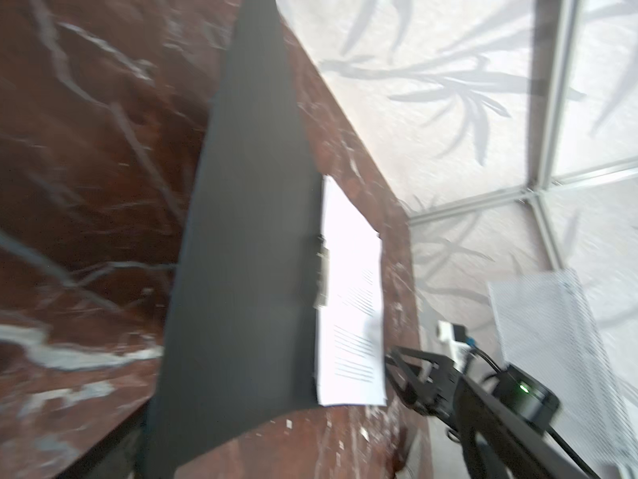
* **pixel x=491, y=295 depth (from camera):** 68.8 cm
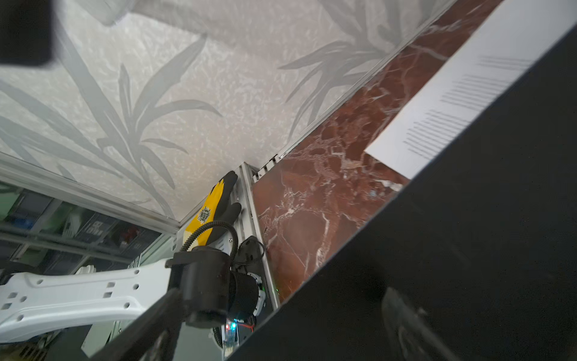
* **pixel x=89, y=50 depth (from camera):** 33.8 cm
